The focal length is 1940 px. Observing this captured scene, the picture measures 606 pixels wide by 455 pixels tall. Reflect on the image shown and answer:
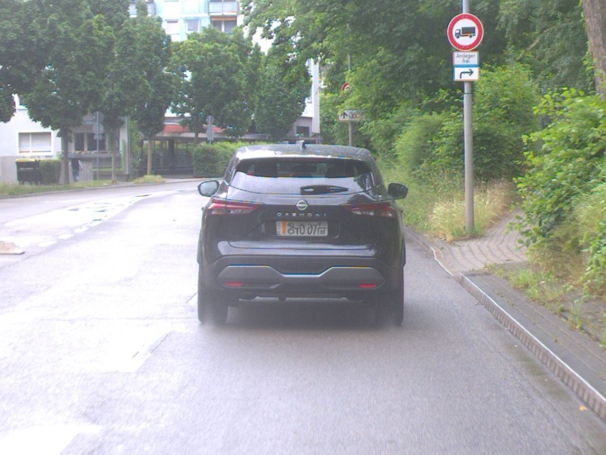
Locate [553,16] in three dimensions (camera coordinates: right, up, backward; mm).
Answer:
(4944, 4137, -38119)

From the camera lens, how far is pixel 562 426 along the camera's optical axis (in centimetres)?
1090

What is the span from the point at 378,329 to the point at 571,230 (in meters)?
4.62

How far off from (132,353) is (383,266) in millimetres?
2552

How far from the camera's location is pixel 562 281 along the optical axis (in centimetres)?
1834

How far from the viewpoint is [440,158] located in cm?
4249

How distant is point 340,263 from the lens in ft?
52.5

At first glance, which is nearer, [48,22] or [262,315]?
[262,315]

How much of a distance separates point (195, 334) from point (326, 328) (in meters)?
1.09

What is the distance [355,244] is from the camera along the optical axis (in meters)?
16.0

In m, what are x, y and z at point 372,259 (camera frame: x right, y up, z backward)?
(0.57, -0.26, -15.96)

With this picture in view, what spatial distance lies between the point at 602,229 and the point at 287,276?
361 cm

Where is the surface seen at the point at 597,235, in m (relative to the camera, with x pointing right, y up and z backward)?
(2.89, -0.08, -19.00)

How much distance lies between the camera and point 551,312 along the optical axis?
54.4 ft

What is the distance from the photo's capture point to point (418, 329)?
1609cm

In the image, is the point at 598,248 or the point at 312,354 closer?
the point at 312,354

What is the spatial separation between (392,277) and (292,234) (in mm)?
900

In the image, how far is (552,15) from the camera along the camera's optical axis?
38.2 m

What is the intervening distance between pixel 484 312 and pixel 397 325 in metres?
2.14

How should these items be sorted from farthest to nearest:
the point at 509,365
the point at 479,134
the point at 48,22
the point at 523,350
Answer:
the point at 48,22 > the point at 479,134 > the point at 523,350 > the point at 509,365

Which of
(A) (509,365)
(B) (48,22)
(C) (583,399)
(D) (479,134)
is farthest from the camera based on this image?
(B) (48,22)

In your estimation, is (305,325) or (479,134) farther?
(479,134)

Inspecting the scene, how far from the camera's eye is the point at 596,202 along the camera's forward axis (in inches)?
741
